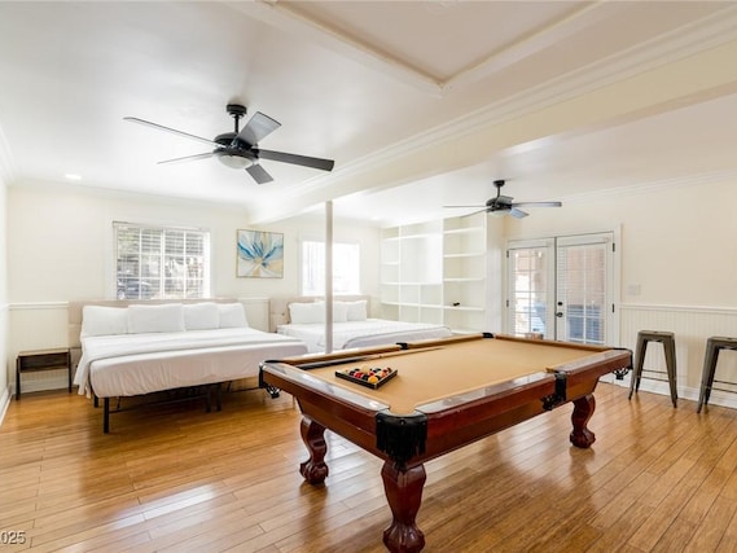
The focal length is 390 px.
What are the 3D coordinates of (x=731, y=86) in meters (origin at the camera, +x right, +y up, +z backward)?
(1.68, 0.88, -1.82)

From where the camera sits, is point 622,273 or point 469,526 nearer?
point 469,526

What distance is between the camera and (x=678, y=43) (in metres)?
1.89

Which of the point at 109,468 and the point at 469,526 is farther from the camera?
the point at 109,468

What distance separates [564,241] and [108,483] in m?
5.63

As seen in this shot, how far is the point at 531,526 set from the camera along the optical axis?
6.81 feet

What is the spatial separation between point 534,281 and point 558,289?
39cm

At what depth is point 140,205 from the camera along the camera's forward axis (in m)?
5.37

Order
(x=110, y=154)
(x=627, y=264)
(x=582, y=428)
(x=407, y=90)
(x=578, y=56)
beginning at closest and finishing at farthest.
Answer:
(x=578, y=56) < (x=407, y=90) < (x=582, y=428) < (x=110, y=154) < (x=627, y=264)

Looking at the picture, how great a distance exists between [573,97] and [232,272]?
16.9 ft

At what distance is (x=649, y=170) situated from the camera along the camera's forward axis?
13.6 ft

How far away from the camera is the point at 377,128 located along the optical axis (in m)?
3.05

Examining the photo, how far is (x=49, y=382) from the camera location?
463cm

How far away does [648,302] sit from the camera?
4.77m

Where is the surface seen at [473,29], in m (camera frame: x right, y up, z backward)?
(0.50, 1.17, -1.86)

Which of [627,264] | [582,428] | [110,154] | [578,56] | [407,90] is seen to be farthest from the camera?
[627,264]

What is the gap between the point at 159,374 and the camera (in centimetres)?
345

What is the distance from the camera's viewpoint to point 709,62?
1.85m

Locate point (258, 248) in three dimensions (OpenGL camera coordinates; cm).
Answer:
(-179, 46, -635)

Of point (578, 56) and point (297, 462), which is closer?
point (578, 56)

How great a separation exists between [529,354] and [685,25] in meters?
2.13

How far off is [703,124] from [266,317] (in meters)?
5.73

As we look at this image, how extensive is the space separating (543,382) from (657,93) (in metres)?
1.60
